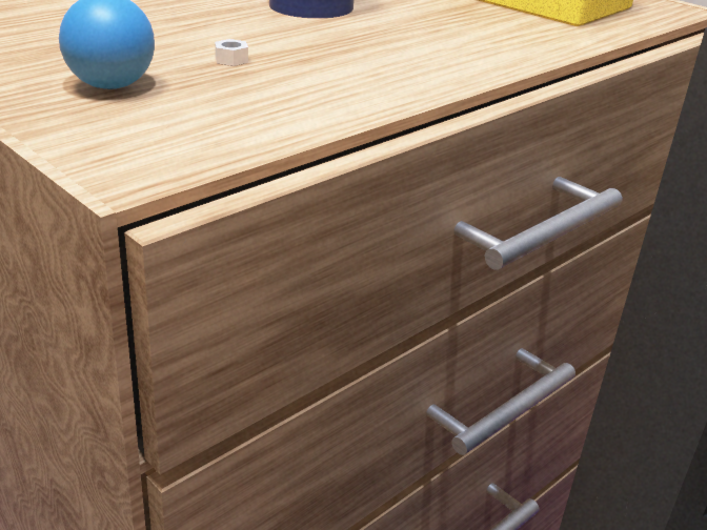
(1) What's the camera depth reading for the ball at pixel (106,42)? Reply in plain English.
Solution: The depth at the ball at pixel (106,42) is 14.2 inches.
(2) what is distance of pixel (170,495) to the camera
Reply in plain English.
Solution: In this image, the depth of pixel (170,495) is roughly 14.1 inches.
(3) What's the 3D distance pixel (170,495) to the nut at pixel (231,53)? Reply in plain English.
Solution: The Euclidean distance from pixel (170,495) to the nut at pixel (231,53) measures 8.5 inches.
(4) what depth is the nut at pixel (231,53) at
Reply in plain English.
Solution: Along the camera's viewing axis, the nut at pixel (231,53) is 16.6 inches out.
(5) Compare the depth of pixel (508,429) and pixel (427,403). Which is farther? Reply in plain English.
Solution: Of pixel (508,429) and pixel (427,403), the one with the larger depth is pixel (508,429).
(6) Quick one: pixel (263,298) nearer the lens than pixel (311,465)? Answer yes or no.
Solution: yes
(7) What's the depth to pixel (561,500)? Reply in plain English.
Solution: Looking through the camera, pixel (561,500) is about 29.1 inches away.
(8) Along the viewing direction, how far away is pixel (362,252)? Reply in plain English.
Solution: Along the camera's viewing axis, pixel (362,252) is 15.0 inches out.
